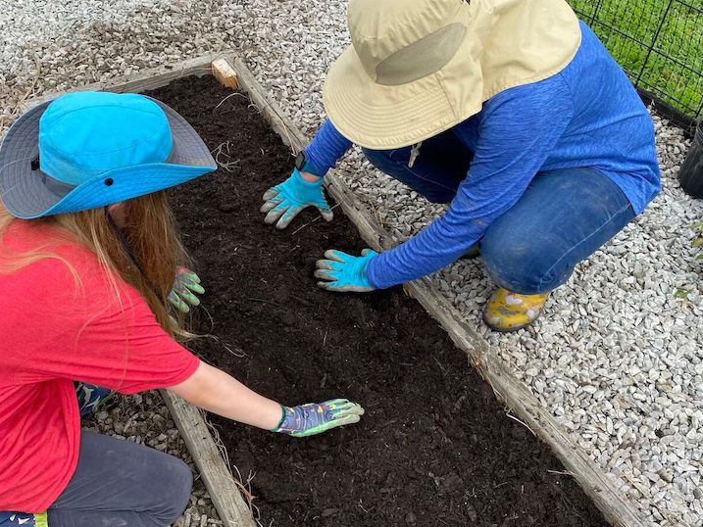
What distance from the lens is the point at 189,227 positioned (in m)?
2.63

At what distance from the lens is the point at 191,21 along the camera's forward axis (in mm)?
3895

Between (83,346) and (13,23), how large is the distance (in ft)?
10.7

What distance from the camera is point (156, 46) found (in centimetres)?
367

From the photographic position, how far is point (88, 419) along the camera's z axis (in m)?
2.13

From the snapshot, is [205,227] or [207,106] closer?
[205,227]

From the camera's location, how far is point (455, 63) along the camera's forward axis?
65.1 inches

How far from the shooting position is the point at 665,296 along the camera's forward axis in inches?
103

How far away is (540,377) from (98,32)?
123 inches

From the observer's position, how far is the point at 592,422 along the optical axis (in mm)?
2224

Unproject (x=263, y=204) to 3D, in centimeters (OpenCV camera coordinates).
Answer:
(-37, -25, 269)

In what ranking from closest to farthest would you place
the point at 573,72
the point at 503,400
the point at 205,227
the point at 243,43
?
the point at 573,72, the point at 503,400, the point at 205,227, the point at 243,43

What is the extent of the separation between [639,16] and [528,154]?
2.89 meters

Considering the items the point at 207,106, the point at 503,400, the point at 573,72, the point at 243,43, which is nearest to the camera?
the point at 573,72

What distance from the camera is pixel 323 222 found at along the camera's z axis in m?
2.66

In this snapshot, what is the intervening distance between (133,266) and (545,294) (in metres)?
1.51

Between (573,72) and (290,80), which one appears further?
(290,80)

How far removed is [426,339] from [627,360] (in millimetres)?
770

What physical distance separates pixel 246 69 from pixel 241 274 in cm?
129

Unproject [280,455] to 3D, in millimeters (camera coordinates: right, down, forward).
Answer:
(-225, 614, 2017)

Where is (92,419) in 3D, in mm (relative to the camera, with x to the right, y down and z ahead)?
(-876, 530, 2132)

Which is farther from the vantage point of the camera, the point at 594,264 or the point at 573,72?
the point at 594,264

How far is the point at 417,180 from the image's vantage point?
2.56 metres
